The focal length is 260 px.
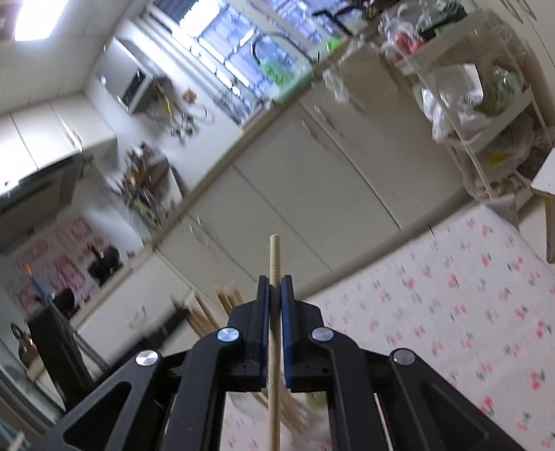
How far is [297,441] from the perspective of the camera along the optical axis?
21.6cm

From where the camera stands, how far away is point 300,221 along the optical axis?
1095mm

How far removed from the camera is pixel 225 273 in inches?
52.99

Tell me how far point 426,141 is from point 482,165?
23.6cm

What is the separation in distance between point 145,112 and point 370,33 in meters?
1.53

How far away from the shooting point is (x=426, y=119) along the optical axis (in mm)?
734

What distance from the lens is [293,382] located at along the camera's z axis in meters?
0.07

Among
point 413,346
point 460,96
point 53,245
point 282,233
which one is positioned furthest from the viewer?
point 53,245

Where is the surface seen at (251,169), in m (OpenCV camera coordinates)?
(-0.105, -0.225, 1.031)

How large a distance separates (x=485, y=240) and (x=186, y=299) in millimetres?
1431

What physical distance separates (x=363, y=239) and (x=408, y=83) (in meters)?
0.66

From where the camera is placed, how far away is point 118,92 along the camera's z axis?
1.36m

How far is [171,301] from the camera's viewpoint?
1294mm

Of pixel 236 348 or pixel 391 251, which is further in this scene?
pixel 391 251

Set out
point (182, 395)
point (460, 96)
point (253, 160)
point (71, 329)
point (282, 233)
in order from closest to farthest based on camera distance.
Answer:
point (182, 395)
point (460, 96)
point (71, 329)
point (253, 160)
point (282, 233)

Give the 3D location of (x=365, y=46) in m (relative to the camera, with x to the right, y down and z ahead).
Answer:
(0.263, -0.527, 0.602)

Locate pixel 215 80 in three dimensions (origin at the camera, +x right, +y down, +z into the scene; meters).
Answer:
(-0.399, -0.928, 1.451)

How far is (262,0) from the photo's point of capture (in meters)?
1.17

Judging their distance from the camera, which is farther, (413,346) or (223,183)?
(223,183)

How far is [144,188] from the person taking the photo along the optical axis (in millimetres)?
1676

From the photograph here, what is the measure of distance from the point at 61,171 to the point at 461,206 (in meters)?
2.12

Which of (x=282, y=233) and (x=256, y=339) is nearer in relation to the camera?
(x=256, y=339)

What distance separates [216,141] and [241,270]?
2.739ft
